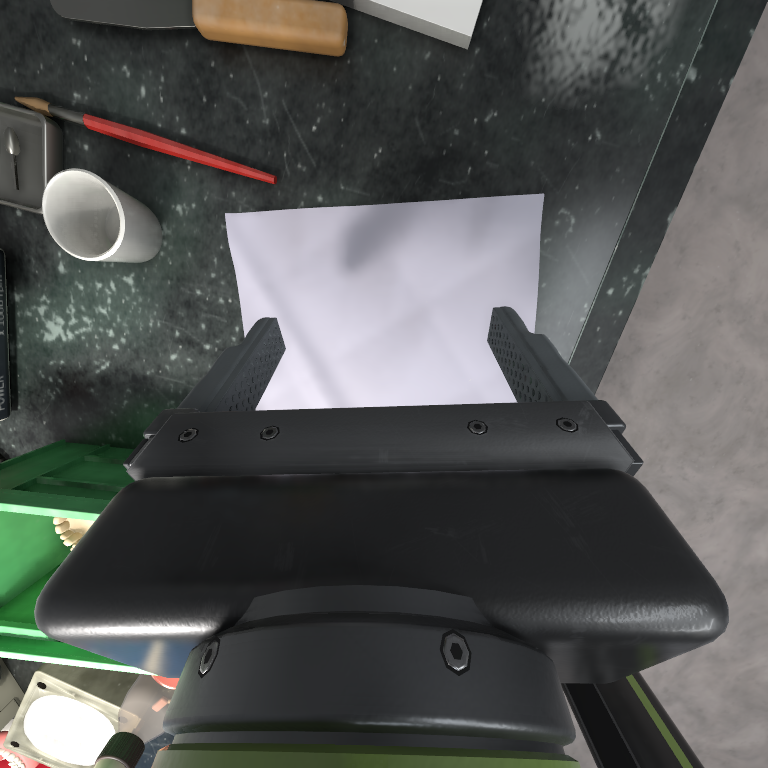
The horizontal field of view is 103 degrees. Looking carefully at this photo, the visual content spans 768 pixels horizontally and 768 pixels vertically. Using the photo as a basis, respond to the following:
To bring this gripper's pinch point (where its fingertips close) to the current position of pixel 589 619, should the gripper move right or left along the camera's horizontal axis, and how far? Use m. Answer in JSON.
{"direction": "right", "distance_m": 0.030}

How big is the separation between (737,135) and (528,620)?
1.41 meters

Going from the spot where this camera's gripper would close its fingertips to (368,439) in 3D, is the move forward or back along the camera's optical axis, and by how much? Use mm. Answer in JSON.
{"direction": "back", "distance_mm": 91}

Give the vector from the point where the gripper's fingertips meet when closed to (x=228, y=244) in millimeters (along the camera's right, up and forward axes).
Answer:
(-110, 70, 52)

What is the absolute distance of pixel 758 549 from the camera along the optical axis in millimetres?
1100

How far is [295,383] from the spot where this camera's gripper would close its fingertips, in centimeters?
10.5

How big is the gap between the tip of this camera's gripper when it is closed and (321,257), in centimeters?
9.0

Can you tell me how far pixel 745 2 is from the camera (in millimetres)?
177

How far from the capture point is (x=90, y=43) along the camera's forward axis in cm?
19.0

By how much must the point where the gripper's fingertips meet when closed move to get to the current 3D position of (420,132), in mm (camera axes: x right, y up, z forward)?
(24, 132, 32)

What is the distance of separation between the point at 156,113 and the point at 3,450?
300 millimetres

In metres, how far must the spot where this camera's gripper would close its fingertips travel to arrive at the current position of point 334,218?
0.10

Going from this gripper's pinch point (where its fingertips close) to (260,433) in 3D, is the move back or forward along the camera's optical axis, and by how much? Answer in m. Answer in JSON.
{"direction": "back", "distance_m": 0.087}

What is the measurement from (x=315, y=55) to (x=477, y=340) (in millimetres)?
207

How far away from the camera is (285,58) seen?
7.38 inches

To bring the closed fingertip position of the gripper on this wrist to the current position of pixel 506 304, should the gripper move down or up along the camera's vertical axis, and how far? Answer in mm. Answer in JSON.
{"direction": "up", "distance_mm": 27}

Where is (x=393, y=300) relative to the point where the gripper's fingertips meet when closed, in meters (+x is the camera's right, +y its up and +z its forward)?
(0.007, 0.031, 0.055)

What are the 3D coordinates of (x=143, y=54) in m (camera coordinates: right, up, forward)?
(-0.152, 0.208, 0.190)

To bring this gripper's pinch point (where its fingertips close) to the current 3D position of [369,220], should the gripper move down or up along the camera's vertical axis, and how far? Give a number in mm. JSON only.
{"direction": "up", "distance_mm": 83}

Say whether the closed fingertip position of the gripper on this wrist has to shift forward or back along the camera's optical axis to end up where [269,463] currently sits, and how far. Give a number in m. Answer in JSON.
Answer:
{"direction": "back", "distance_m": 0.094}
